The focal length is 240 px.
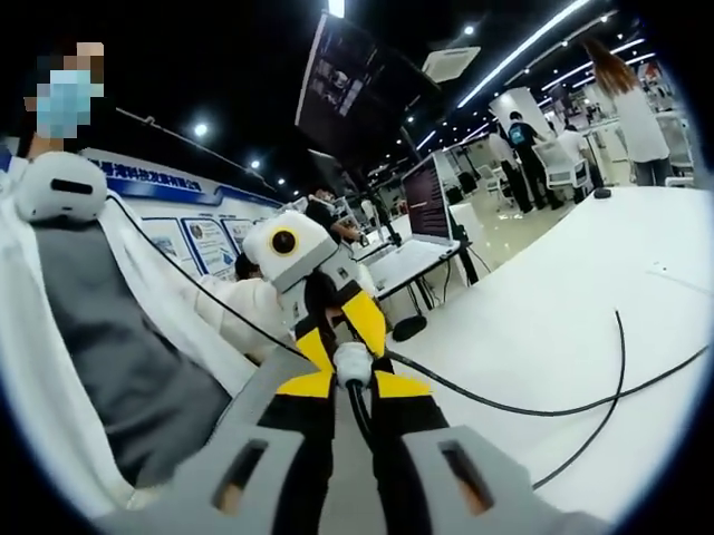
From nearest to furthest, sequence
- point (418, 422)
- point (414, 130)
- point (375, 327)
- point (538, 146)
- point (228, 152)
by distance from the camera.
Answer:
point (418, 422), point (375, 327), point (538, 146), point (228, 152), point (414, 130)

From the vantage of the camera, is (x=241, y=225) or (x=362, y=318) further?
(x=241, y=225)

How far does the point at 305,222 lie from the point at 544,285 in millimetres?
540

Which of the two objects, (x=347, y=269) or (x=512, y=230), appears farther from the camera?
(x=512, y=230)

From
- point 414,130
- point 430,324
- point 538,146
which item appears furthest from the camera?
point 414,130

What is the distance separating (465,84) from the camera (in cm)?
322.7

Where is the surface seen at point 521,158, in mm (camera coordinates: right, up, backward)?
(2351, 1574, -2485)

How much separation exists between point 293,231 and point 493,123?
656.3 centimetres

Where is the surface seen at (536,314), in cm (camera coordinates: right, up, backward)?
(36.5, -9.4, -37.1)

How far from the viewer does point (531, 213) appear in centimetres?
282.8

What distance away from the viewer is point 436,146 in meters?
5.219

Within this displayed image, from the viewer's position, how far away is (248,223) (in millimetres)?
3069

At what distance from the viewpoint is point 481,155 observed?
461.7 centimetres

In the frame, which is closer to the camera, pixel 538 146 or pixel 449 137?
pixel 538 146

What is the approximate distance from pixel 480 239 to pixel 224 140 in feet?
10.243

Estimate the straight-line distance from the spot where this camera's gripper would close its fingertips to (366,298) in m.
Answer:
0.055

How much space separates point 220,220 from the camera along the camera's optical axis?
231.6 centimetres

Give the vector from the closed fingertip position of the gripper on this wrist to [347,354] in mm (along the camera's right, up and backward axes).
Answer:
(-9, 13, 0)

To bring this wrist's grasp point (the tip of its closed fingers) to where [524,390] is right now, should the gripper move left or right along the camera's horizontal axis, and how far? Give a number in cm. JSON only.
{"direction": "right", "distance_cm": 24.6}

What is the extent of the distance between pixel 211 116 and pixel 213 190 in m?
0.975

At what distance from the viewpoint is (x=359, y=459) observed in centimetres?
23.3

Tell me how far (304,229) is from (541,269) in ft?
1.983

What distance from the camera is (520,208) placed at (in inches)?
120.93

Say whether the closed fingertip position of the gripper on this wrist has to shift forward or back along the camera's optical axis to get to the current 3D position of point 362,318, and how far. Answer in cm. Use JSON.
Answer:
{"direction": "forward", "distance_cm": 2.5}

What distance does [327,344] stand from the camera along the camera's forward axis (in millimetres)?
155

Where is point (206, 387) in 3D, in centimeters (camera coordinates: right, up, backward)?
(-17.6, -14.0, -20.9)

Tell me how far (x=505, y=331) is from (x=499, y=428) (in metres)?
0.221
